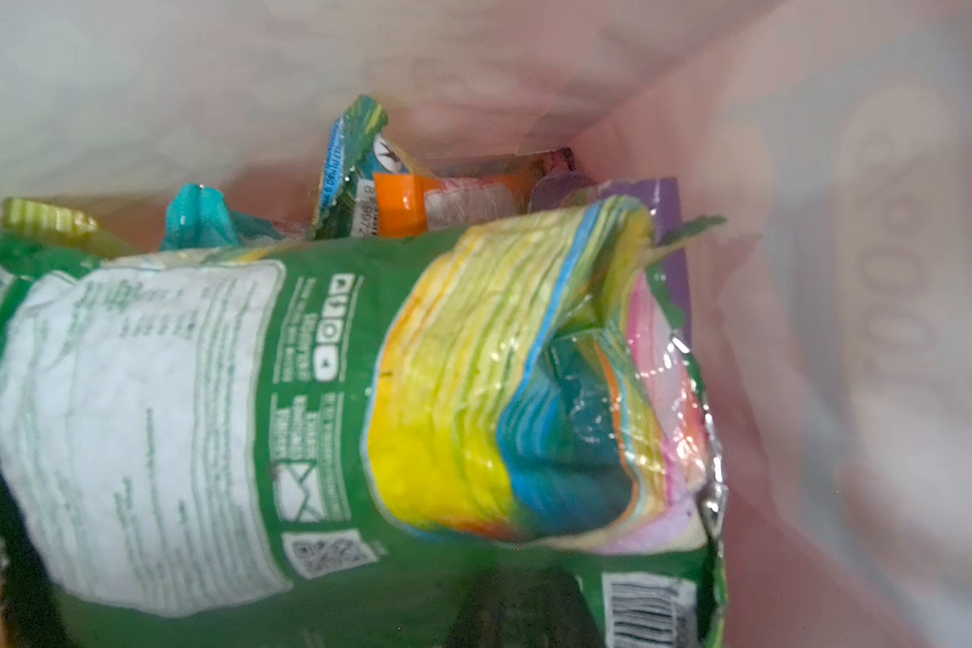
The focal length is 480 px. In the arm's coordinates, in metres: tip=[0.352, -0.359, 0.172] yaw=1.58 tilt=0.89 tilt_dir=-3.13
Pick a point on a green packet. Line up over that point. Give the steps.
Green packet: at (193, 420)
Where the gripper would land: (519, 596)
Error right in the image ≈ -0.053 m
Error up in the image ≈ 0.026 m
Image right, in the arm's axes = (cos(yaw), sin(yaw)) = (cos(1.58), sin(1.58)) = (-0.009, 1.000)
Image up, in the arm's axes = (-sin(yaw), cos(yaw)) = (-1.000, -0.009)
Move = error right · image right + error up · image up = -0.053 · (-0.009, 1.000) + 0.026 · (-1.000, -0.009) = (-0.026, -0.053) m
Target = tip + move = (0.352, -0.359) + (-0.026, -0.053) = (0.326, -0.412) m
Distance to move = √((-0.026)² + (-0.053)²) = 0.059 m
Lined up before the move (within 0.02 m)? 0.059 ≥ 0.02, so no
